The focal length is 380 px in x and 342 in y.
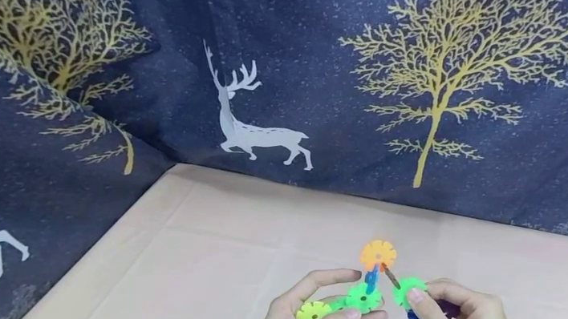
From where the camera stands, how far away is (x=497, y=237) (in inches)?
23.84

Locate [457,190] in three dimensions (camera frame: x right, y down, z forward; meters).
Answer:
(0.291, 0.056, 0.599)

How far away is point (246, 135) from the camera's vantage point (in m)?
0.621

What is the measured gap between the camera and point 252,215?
686 mm

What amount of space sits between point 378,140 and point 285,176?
0.211 meters

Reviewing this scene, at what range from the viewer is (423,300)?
11.83 inches

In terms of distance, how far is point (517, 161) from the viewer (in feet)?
1.688

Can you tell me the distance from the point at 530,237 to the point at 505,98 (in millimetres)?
307

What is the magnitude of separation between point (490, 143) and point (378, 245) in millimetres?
305

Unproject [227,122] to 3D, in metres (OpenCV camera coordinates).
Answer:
(-0.086, -0.062, 0.625)

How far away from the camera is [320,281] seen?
33.3cm

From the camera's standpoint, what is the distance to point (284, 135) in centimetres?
61.6

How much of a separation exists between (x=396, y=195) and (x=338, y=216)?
0.380ft

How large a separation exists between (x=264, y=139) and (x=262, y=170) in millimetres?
136

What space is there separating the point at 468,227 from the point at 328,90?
0.382 m

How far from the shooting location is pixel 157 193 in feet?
2.455

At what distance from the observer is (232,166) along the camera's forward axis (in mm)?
774

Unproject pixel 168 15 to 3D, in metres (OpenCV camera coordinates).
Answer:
(-0.159, -0.225, 0.609)
